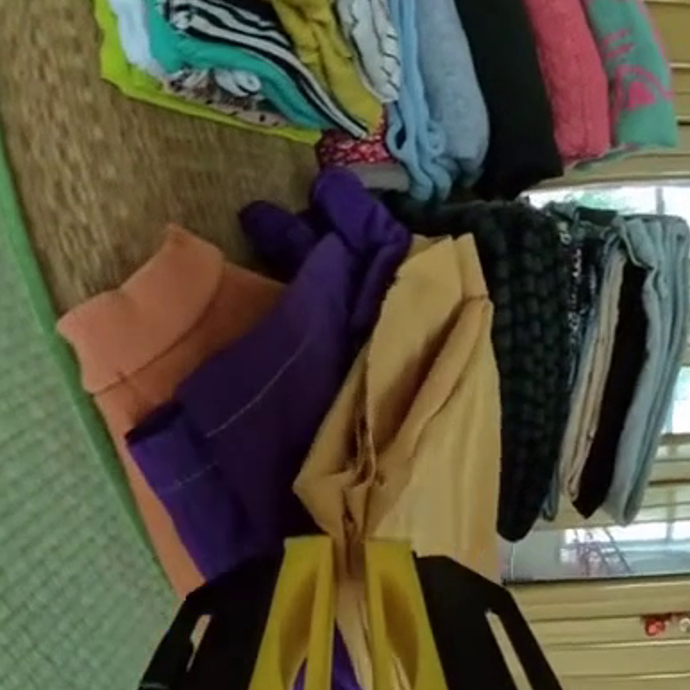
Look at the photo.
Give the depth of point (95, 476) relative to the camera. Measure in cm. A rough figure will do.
20 centimetres.
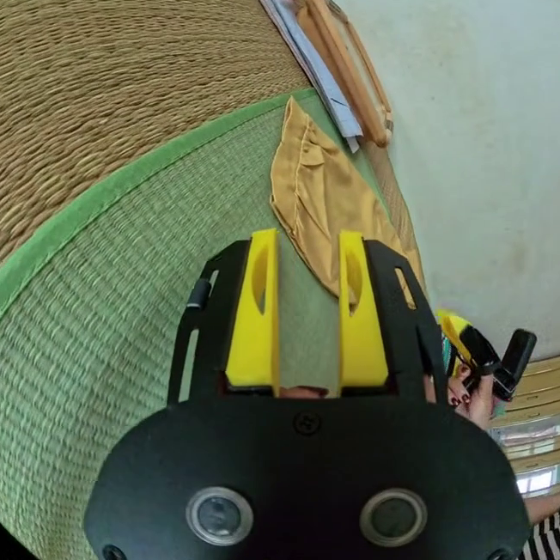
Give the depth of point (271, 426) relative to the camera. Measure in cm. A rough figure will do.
5 centimetres.
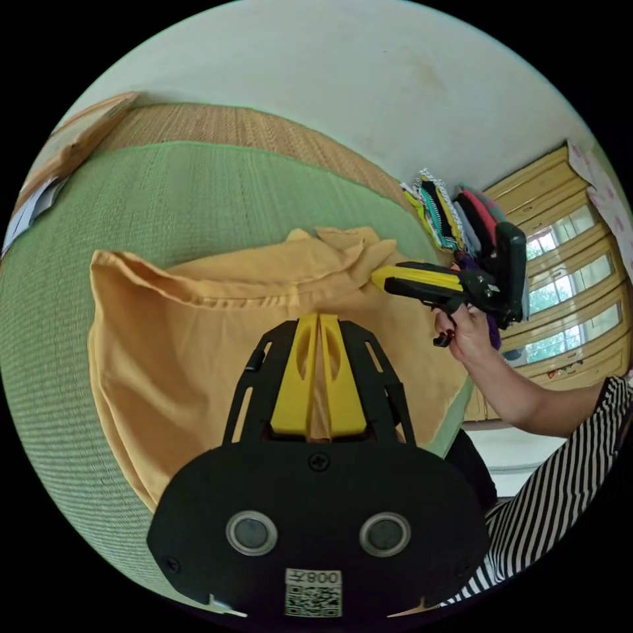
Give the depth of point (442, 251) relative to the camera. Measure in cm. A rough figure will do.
75 centimetres.
